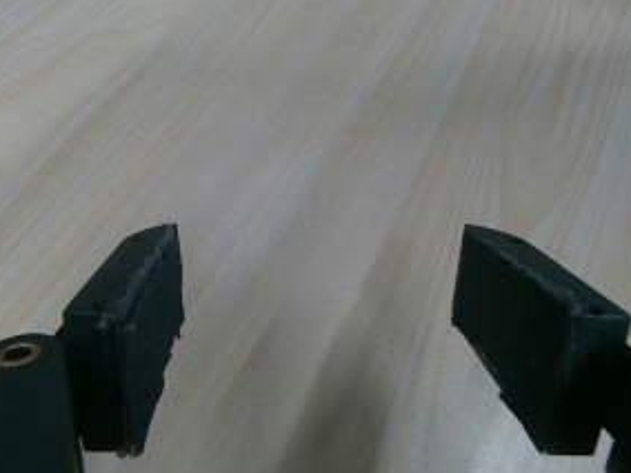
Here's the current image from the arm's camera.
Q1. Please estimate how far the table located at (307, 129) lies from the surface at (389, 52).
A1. 5.9 centimetres.

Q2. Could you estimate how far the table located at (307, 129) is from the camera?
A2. 18.1 centimetres.

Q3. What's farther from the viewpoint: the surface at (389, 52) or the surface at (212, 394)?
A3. The surface at (389, 52).

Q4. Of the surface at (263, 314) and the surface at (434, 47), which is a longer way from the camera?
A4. The surface at (434, 47).

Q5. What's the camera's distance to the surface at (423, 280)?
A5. 15.1 centimetres.

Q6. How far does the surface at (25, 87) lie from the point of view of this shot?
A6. 18.4 centimetres.

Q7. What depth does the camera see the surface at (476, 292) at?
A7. 9.6 centimetres.

